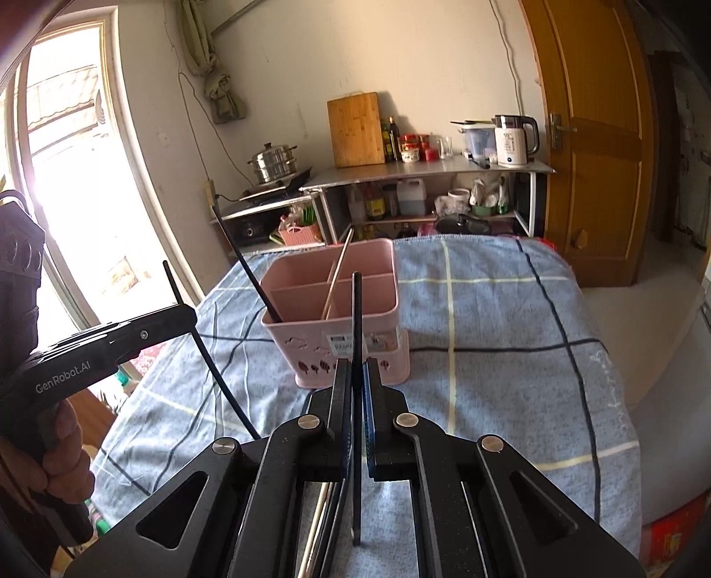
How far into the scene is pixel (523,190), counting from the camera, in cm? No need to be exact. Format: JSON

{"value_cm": 120}

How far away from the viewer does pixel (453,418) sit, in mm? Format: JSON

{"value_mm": 252}

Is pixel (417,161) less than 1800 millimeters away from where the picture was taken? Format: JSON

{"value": true}

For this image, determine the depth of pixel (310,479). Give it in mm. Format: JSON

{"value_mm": 65}

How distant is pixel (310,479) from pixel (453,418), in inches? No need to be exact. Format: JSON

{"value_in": 9}

